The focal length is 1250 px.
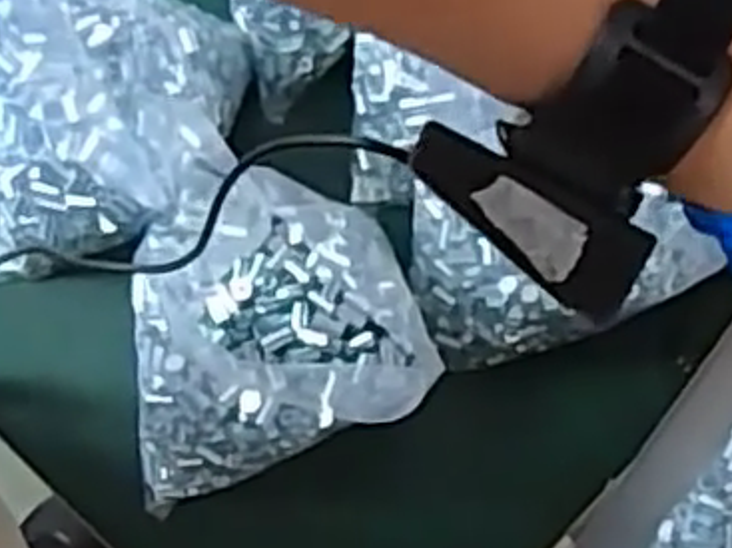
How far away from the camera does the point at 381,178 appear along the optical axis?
74.1 centimetres

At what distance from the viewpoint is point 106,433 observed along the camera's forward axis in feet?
2.32

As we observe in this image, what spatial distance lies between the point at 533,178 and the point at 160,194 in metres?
0.36

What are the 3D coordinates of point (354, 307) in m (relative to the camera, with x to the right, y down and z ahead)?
(-0.006, 0.018, 0.646)

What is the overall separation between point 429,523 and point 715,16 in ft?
1.43

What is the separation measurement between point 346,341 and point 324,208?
7.5 centimetres

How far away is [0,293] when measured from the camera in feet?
2.42

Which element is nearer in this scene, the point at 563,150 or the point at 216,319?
the point at 563,150

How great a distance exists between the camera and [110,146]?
0.67 meters

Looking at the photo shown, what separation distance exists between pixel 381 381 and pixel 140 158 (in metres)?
0.17

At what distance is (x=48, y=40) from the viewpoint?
28.05 inches

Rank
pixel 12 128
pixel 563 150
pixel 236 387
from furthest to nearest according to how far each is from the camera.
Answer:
1. pixel 12 128
2. pixel 236 387
3. pixel 563 150

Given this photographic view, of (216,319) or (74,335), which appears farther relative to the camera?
(74,335)

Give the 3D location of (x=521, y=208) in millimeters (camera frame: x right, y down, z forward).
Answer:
(42, -18, 340)

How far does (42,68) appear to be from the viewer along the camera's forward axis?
27.61 inches

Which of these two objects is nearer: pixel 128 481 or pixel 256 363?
pixel 256 363

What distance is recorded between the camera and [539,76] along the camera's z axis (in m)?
0.33

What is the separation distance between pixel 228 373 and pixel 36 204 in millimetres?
154

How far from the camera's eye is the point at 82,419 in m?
0.71

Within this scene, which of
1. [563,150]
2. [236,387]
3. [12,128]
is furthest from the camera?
[12,128]

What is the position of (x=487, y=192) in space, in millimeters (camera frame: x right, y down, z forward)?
(33, -22, 341)

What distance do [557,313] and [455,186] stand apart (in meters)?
0.33

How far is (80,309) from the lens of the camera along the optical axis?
738mm
